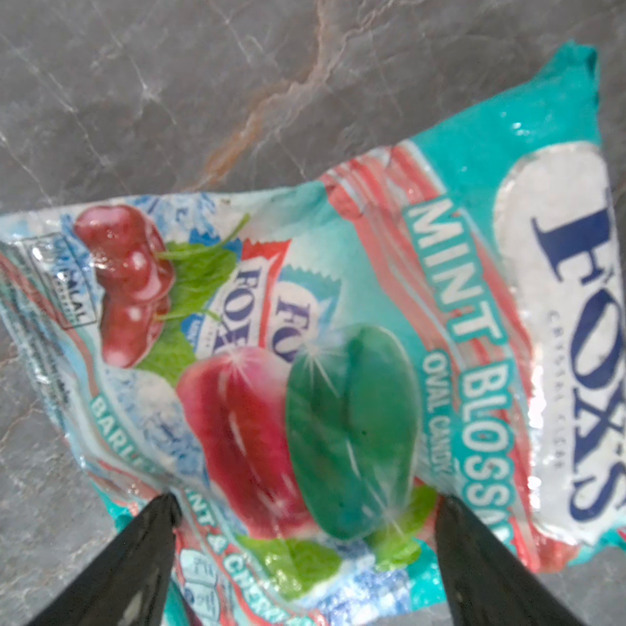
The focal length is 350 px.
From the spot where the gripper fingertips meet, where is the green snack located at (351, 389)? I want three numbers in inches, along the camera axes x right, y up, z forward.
(0.4, 1.4, -0.8)
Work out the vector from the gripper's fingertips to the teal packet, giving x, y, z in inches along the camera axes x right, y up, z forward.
(0.2, 1.7, -0.8)
